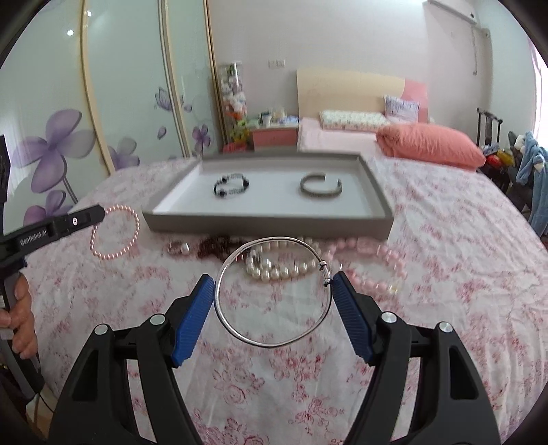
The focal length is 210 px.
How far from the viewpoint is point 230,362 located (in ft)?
0.446

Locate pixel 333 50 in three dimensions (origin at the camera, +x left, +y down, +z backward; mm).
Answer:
(-611, -1754, -1561)

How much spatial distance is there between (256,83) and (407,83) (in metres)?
1.659

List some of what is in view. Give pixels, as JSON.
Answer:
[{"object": "pink bead bracelet", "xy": [377, 264]}, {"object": "thin silver bangle", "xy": [274, 291]}, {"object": "ring", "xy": [178, 246]}, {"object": "white pearl bracelet", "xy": [281, 269]}, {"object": "dark red bead bracelet", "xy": [216, 246]}]

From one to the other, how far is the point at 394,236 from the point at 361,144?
4.486 ft

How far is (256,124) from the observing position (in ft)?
6.406

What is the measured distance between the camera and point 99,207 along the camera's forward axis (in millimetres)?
156

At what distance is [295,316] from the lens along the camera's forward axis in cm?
16.6

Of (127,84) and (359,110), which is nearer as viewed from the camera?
(127,84)

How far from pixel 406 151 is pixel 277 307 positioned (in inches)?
46.16

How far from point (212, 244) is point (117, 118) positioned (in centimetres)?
116.6

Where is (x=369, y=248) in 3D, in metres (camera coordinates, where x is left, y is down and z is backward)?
(-0.106, 0.029, -0.216)

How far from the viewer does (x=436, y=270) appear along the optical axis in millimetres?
177

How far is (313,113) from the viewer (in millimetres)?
1961

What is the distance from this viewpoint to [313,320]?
0.161 metres

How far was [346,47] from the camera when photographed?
1.508 m

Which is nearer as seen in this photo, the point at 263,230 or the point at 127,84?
the point at 263,230

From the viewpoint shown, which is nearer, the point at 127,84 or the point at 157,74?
the point at 127,84
